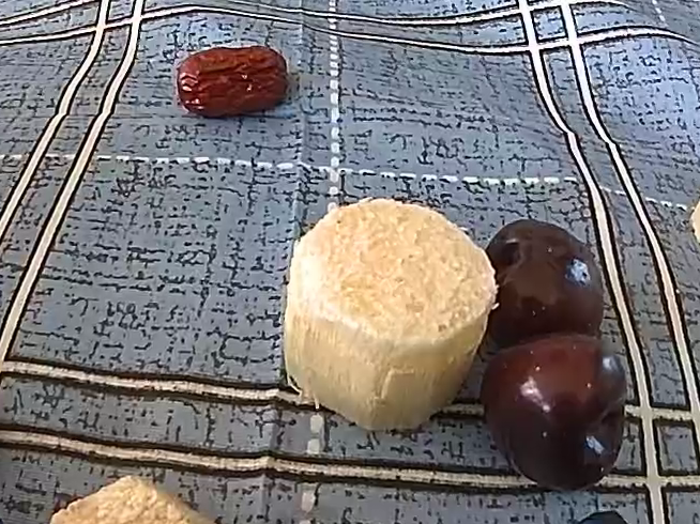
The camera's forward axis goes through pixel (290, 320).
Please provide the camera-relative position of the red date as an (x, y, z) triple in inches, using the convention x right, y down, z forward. (-0.8, -2.6, 6.7)
